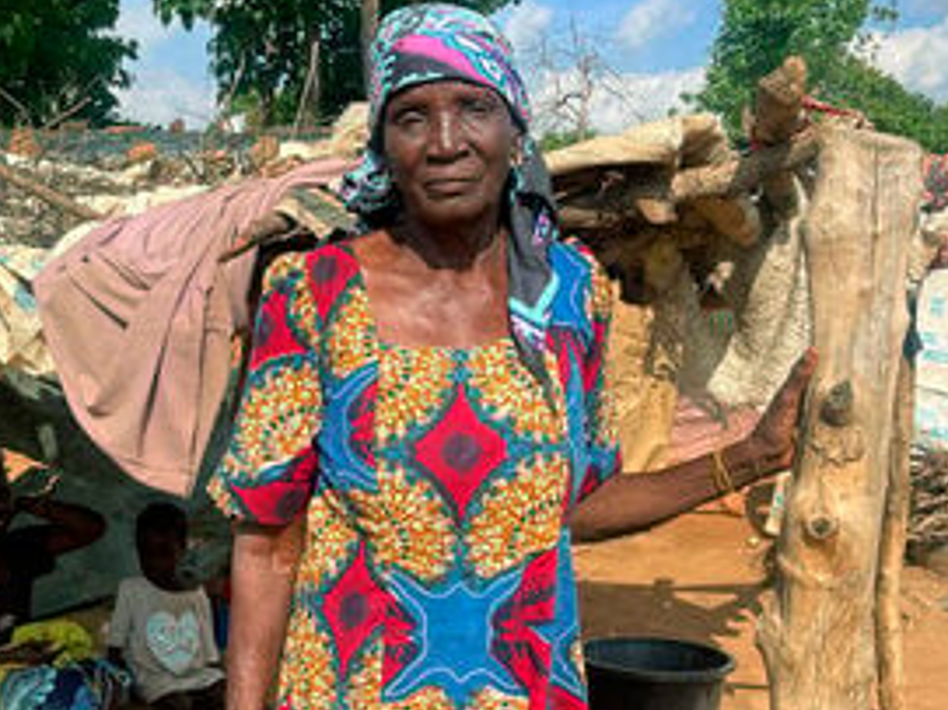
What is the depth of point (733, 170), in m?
2.95
